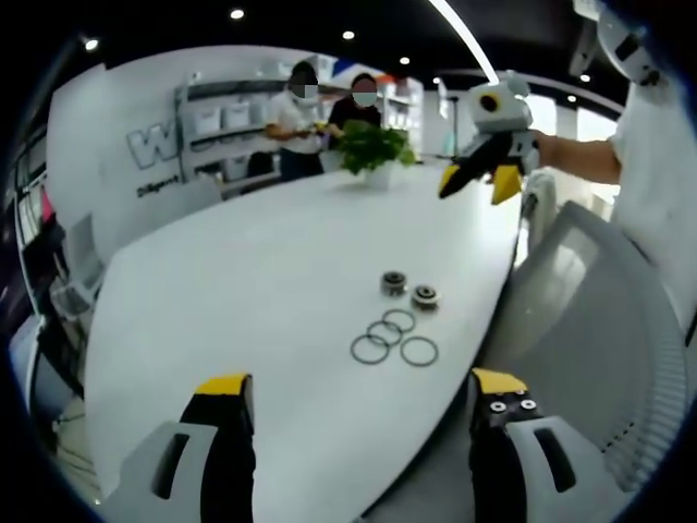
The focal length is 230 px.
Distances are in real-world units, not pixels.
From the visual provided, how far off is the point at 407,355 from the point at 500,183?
0.676 ft

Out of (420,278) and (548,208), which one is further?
(548,208)

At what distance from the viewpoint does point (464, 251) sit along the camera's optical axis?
458 millimetres

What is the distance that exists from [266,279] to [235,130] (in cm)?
202.2

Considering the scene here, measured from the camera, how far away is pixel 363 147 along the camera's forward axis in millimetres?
846

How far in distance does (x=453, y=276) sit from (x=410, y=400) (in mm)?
246

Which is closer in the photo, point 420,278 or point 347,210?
point 420,278

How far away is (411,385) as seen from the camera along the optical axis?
0.213m

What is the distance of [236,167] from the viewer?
6.532ft

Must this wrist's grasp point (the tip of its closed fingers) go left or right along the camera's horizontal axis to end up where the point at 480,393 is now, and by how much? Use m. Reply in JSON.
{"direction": "right", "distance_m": 0.049}

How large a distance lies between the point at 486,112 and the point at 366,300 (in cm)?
30.4

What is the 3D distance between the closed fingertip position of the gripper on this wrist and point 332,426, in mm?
111

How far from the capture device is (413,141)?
13.736ft

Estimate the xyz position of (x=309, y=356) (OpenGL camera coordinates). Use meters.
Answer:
(-0.053, -0.102, -0.250)

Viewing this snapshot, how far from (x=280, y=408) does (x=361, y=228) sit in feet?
1.514

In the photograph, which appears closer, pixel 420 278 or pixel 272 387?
pixel 272 387

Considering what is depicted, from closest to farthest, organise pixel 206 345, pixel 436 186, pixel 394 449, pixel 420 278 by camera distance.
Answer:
pixel 394 449 → pixel 206 345 → pixel 420 278 → pixel 436 186

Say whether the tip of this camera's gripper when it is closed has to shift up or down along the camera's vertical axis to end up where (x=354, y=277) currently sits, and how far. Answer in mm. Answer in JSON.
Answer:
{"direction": "up", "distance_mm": 43}

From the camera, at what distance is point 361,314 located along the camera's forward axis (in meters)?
0.311

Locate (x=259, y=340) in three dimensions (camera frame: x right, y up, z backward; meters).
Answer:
(-0.124, -0.093, -0.270)

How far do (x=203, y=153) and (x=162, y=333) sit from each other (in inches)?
100.74

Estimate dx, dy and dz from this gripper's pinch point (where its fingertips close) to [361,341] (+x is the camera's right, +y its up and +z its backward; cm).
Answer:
(0.2, -3.0, -15.4)

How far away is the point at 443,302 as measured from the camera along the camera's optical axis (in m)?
0.324

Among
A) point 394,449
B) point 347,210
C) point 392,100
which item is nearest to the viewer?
point 394,449

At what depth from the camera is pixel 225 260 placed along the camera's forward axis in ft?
1.501

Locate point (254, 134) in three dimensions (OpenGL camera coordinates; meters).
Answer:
(-1.244, 1.628, -2.297)

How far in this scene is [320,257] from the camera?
452mm
